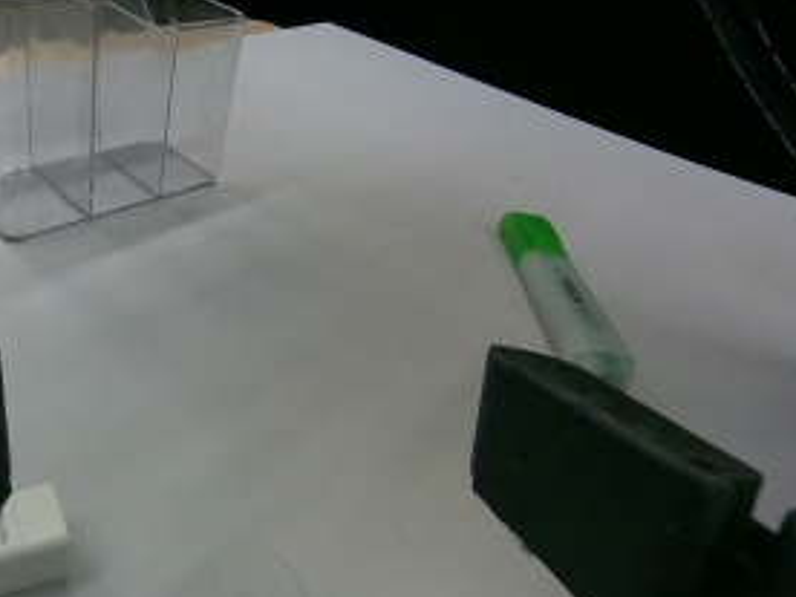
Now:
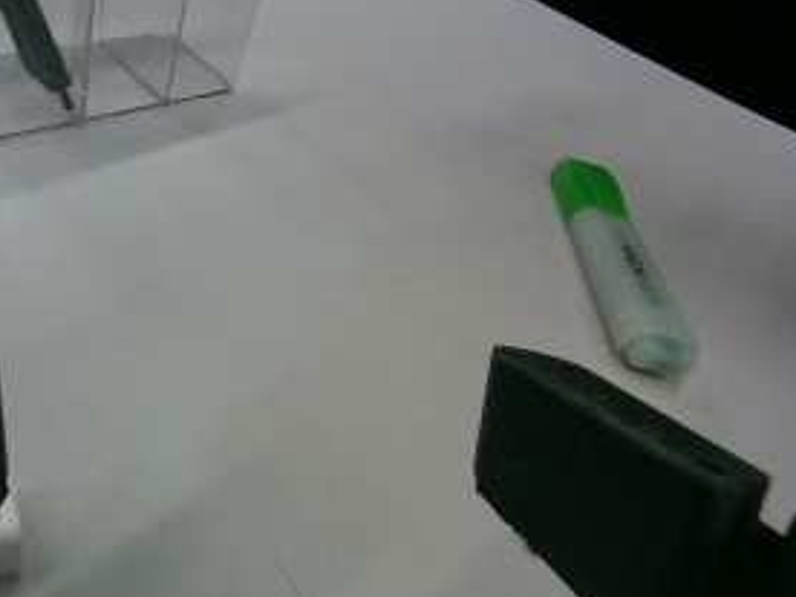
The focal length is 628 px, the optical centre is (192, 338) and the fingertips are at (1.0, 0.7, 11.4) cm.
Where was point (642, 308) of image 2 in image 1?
[583, 330]
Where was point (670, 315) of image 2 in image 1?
[608, 335]
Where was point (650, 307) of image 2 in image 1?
[590, 328]
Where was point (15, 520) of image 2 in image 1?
[57, 530]
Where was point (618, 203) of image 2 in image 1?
[556, 245]
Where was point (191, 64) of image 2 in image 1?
[179, 164]
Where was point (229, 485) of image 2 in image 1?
[237, 499]
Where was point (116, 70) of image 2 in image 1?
[115, 174]
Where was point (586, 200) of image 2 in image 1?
[529, 246]
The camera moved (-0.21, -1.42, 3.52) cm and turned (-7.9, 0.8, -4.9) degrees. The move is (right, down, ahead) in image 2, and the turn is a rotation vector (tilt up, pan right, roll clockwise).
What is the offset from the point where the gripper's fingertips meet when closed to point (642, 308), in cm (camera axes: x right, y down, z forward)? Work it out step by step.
In image 1: (583, 330)
Lens distortion: small
With the camera's turn undone = (583, 330) rotated by (7.9, -0.8, 4.9) degrees = (577, 277)
Disparity in x = 577 - 642 = -65 px
Pixels from centre = 577 - 192 = 385 px
Depth = (focal length × move right - pixels from centre × move ahead) / disparity = (628 × (-0.21) - 385 × 3.52) / (-65) = (-131.88 - 1355.2) / (-65) = -1487.08 / (-65) = 22.9 cm
Right of the camera ≈ 16.6 cm
Down from the camera ≈ -1.1 cm
From the fingertips = (right, down, depth) - fingertips = (16.6, -1.1, 22.9) - (1.0, 0.7, 11.4) = (15.6, -1.8, 11.5) cm
Between the fingers? no
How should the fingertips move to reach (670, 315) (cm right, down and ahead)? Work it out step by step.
In image 1: (608, 335)
Lens distortion: small
With the camera's turn undone = (608, 335) rotated by (7.9, -0.8, 4.9) degrees = (600, 284)
Disparity in x = 600 - 670 = -70 px
Pixels from centre = 600 - 192 = 408 px
Depth = (focal length × move right - pixels from centre × move ahead) / disparity = (628 × (-0.21) - 408 × 3.52) / (-70) = (-131.88 - 1436.16) / (-70) = -1568.04 / (-70) = 22.4 cm
Right of the camera ≈ 17.2 cm
Down from the camera ≈ -0.8 cm
From the fingertips = (right, down, depth) - fingertips = (17.2, -0.8, 22.4) - (1.0, 0.7, 11.4) = (16.2, -1.5, 11.0) cm
Between the fingers? no
